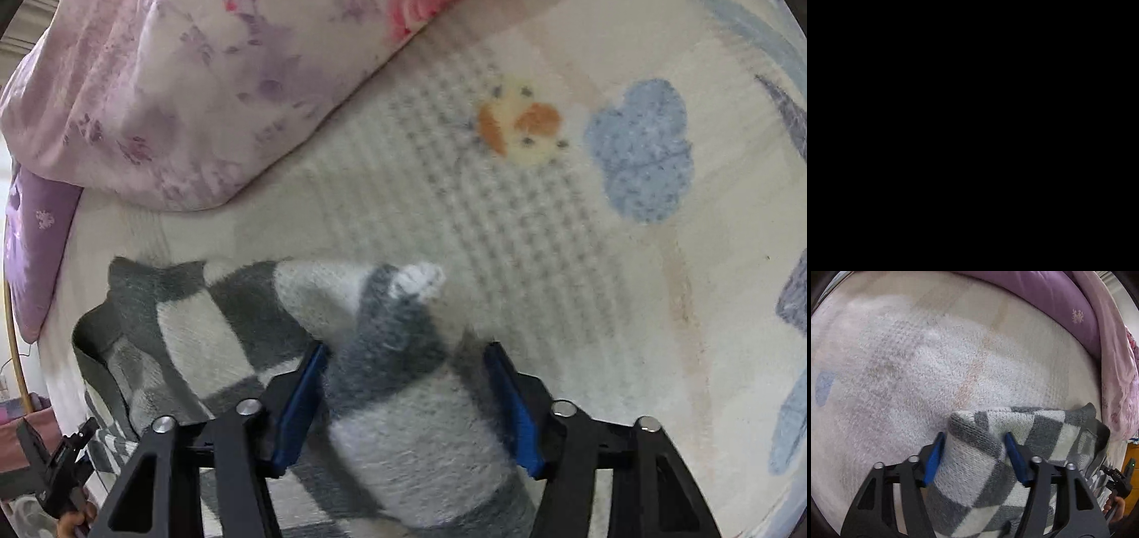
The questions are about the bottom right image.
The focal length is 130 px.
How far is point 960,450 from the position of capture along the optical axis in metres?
0.093

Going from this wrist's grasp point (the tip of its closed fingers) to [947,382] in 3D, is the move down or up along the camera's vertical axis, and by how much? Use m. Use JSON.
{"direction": "up", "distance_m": 0.053}

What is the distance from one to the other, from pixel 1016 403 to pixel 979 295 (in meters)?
0.149

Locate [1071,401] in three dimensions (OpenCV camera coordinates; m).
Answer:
(0.130, -0.003, 0.133)

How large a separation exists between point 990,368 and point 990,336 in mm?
37

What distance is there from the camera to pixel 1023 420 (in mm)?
106

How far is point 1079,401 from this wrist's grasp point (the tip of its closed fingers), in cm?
15.9

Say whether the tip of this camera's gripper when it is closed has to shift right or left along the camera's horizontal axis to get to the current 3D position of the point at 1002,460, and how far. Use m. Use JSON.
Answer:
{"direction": "right", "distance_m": 0.023}

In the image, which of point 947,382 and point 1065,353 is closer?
point 947,382

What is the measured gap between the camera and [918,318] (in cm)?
10.5

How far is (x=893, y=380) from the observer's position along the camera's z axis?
96mm

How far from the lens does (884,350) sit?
9.5 centimetres

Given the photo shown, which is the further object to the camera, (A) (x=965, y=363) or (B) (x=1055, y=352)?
(B) (x=1055, y=352)

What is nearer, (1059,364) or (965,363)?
(965,363)

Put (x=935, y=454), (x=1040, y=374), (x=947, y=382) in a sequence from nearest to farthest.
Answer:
1. (x=935, y=454)
2. (x=947, y=382)
3. (x=1040, y=374)

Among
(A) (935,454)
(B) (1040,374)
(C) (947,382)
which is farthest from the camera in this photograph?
(B) (1040,374)

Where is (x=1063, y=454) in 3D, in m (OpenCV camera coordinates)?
(0.110, 0.063, 0.119)

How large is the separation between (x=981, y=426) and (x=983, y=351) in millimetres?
71

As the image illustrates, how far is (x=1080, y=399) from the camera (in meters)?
0.139

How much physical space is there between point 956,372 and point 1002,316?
9.4cm

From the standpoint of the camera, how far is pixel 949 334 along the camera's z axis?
0.110 metres

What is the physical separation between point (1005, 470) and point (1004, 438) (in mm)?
30

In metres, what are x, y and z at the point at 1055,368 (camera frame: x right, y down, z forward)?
(0.102, -0.044, 0.132)

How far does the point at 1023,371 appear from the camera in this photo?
121 mm

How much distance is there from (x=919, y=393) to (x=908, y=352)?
4.3cm

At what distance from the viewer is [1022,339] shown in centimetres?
12.6

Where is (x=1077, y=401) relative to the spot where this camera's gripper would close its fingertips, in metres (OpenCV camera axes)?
(0.148, -0.039, 0.006)
